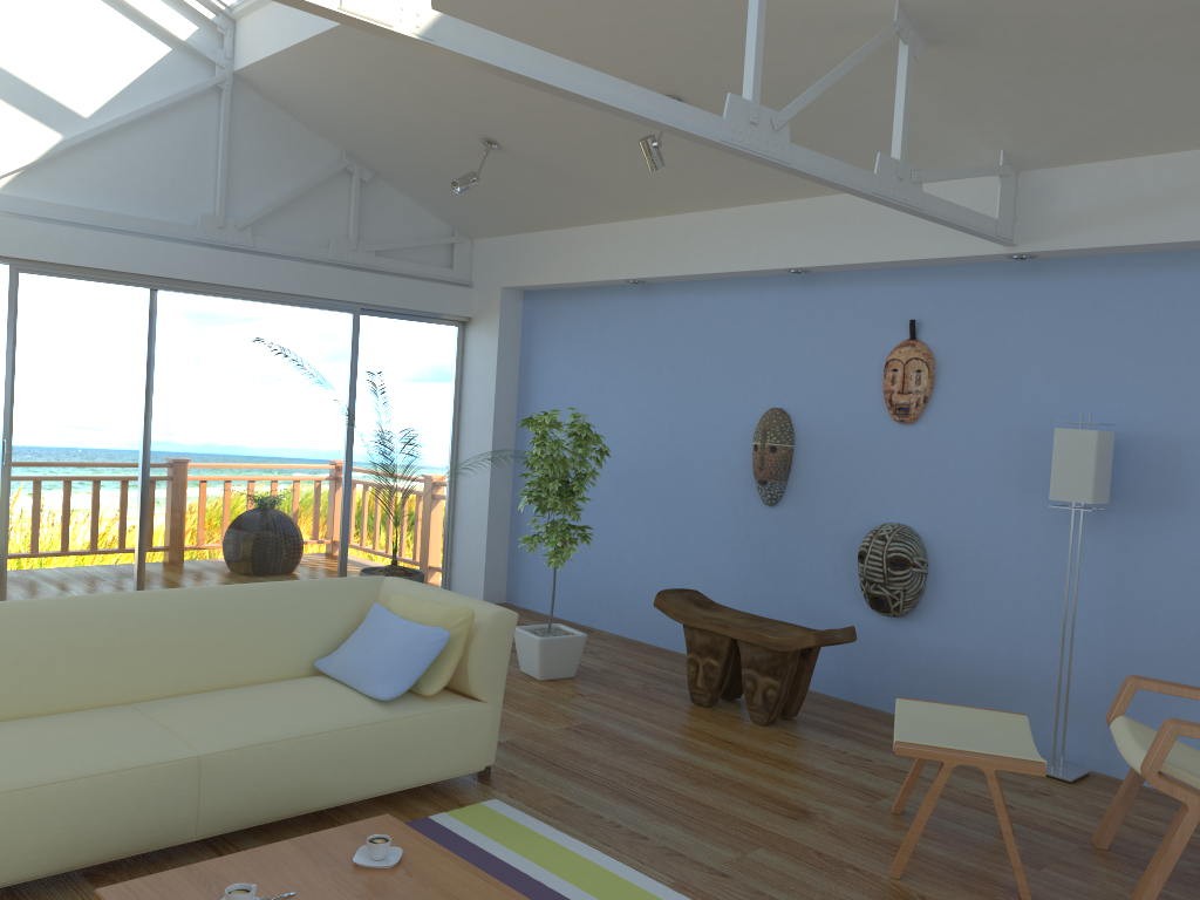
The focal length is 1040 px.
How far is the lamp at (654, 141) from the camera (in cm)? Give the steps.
Endpoints: (669, 95), (649, 170)
Physical span ≈ 36.8 cm
Apparent span = sqrt((669 - 649)^2 + (170 - 95)^2) = 78 px
Distance = focal length * physical span / apparent span = 1040 * 36.8 / 78 = 490.7 cm
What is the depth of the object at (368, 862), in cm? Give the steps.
Endpoints: (352, 856), (401, 857)
Physical span ≈ 12.7 cm
Apparent span = sqrt((401 - 352)^2 + (857 - 856)^2) = 49 px
Distance = focal length * physical span / apparent span = 1040 * 12.7 / 49 = 269.6 cm
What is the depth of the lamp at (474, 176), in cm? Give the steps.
Endpoints: (496, 142), (456, 194)
Physical span ≈ 37.1 cm
Apparent span = sqrt((496 - 456)^2 + (194 - 142)^2) = 66 px
Distance = focal length * physical span / apparent span = 1040 * 37.1 / 66 = 584.6 cm
